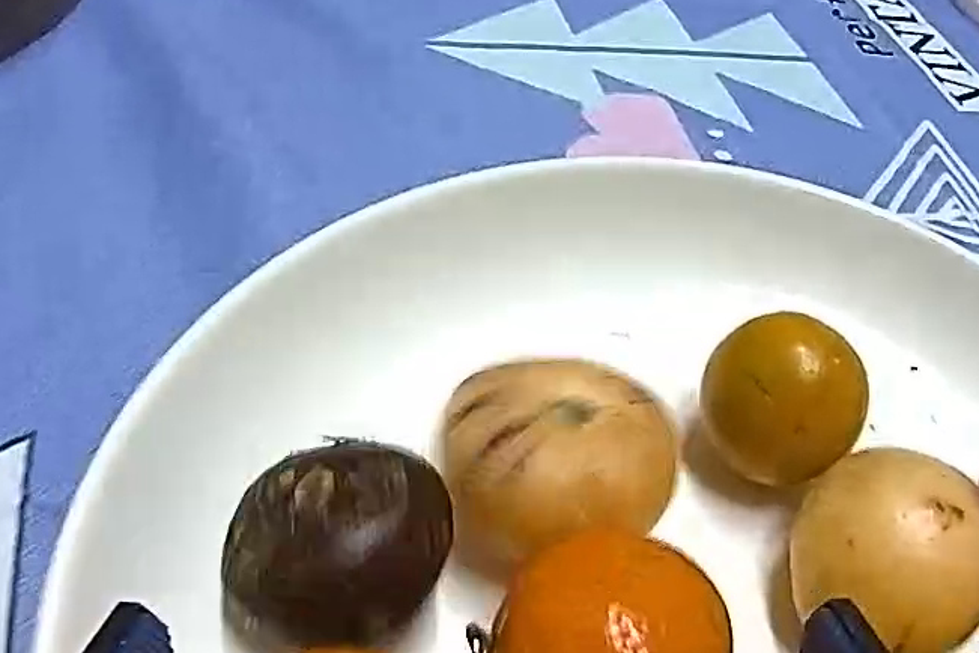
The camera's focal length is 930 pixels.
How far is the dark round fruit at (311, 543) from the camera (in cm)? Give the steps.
Real span ≈ 4.2 cm
Opposite edges: (224, 543), (451, 543)
Apparent span = 451 - 224 = 227 px
Depth = focal length * real span / apparent span = 930 * 4.2 / 227 = 17.2 cm
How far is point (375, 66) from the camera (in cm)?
32.2
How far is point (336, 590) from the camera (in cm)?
15.6
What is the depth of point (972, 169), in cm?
32.5
